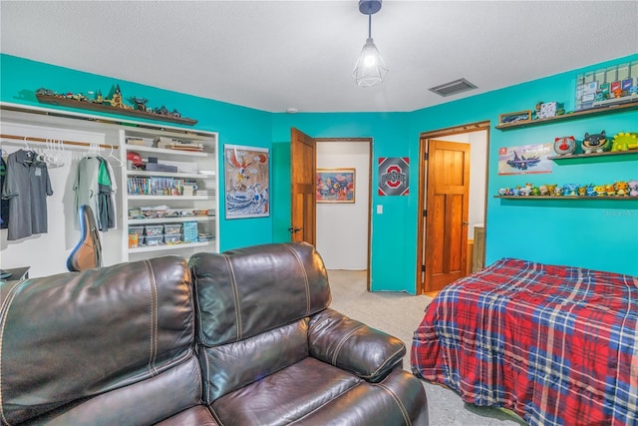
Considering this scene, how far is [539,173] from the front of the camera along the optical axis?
2793mm

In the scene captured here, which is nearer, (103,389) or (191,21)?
(103,389)

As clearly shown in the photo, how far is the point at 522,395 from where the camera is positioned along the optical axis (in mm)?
1748

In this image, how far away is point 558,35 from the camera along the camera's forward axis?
198cm

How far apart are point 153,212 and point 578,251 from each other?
394cm

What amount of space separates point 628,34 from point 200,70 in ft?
10.3

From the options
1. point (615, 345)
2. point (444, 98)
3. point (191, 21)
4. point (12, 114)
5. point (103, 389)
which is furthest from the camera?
point (444, 98)

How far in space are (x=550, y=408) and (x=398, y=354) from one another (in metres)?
0.95

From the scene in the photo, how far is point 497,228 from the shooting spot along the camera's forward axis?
3.12 metres

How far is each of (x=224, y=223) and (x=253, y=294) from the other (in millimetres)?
2209

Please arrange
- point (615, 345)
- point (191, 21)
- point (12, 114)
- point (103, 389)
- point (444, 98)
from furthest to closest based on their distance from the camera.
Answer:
point (444, 98) → point (12, 114) → point (191, 21) → point (615, 345) → point (103, 389)

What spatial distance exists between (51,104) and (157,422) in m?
2.71

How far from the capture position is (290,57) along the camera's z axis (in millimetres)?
2326

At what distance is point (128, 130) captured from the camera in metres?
2.83

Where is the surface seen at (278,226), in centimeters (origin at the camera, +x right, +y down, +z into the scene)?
(-54, 19, 401)

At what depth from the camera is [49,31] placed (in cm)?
196

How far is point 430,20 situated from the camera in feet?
5.94

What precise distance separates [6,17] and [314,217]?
124 inches

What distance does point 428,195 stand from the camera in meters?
3.86

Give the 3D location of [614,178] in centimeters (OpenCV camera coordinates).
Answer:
(235, -28, 237)

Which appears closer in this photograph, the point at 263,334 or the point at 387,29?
the point at 263,334

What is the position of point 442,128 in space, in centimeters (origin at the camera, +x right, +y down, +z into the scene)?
(146, -101, 354)

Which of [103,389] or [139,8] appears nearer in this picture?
[103,389]
